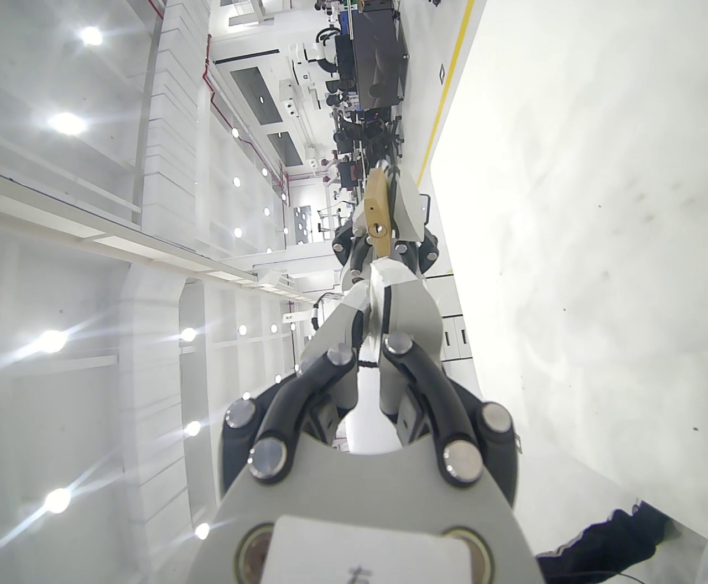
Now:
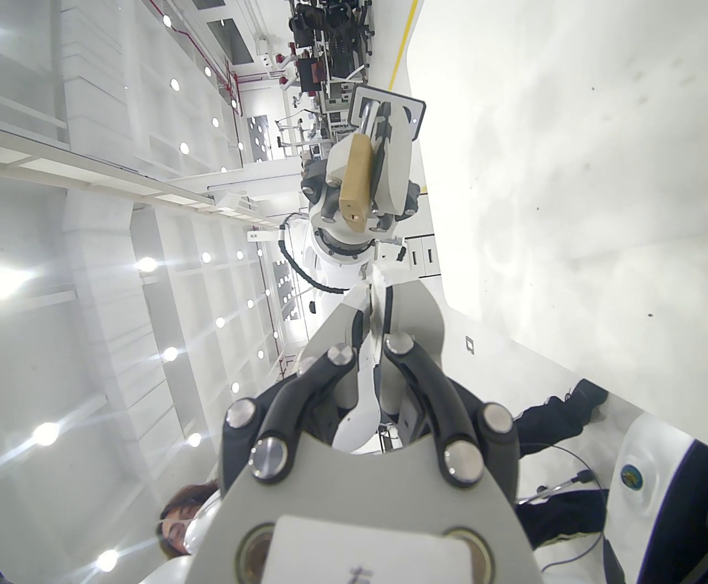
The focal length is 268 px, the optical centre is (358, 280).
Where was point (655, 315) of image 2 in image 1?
[700, 429]
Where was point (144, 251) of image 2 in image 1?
[188, 322]
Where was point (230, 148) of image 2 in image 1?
[276, 232]
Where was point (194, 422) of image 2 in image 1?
[205, 509]
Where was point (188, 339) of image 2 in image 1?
[213, 412]
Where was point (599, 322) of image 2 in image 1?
[646, 433]
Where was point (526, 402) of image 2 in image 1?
[586, 517]
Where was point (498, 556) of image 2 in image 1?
on the gripper
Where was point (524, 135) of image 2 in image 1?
[541, 240]
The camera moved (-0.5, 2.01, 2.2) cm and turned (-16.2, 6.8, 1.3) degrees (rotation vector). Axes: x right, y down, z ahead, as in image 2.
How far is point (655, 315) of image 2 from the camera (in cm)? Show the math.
Match in image 1: (700, 429)
Lens distortion: too large to triangulate
Depth ≈ 19.6 cm
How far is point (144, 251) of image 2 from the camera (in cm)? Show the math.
Match in image 1: (188, 322)
Lens distortion: too large to triangulate
Depth ≈ 441.2 cm
